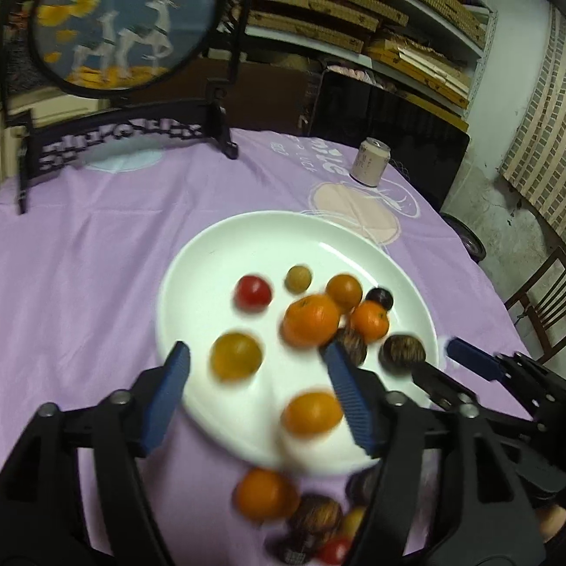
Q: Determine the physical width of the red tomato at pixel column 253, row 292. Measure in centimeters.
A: Looks like 3.2cm.
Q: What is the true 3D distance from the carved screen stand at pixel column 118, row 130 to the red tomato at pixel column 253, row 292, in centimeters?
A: approx 37.0cm
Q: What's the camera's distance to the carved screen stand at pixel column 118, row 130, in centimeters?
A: That's 35.4cm.
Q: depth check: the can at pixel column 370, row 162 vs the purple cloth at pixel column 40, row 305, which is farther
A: The can, by depth.
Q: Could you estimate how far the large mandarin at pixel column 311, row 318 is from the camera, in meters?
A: The camera is 0.197m from the large mandarin at pixel column 311, row 318.
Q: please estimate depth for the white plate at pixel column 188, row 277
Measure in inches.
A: 8.8in.
